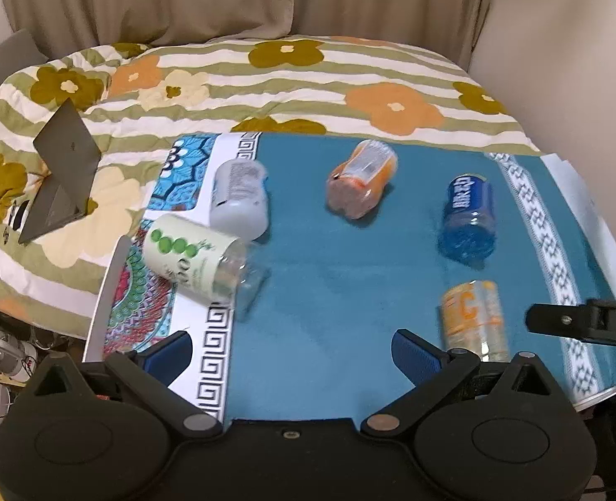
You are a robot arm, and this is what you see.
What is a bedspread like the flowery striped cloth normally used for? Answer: Covering a bed
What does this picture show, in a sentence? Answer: It shows a gripper's view of five small labelled containers scattered on a blue surface, with a flowery striped cloth behind them.
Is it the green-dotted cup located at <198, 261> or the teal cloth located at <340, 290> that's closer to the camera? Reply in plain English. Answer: Comparing how far the green-dotted cup located at <198, 261> and the teal cloth located at <340, 290> are from the camera, the nearer is the green-dotted cup.
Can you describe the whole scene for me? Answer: Several small bottles or jars with colourful labels lie spread out on a blue surface with patterned borders. Behind them is a bed-like area covered in a striped, flowery cloth, with a grey folded object on its left side. Black gripper parts show along the bottom of the view.
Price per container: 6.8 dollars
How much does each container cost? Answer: Each container costs 6.8 dollars.
